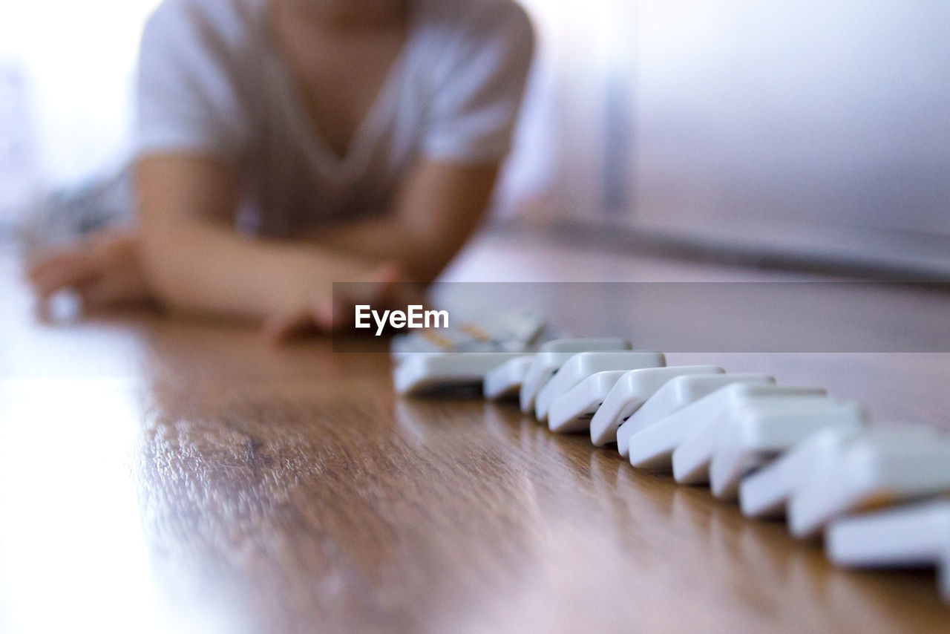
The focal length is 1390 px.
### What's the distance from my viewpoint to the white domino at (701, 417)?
288 millimeters

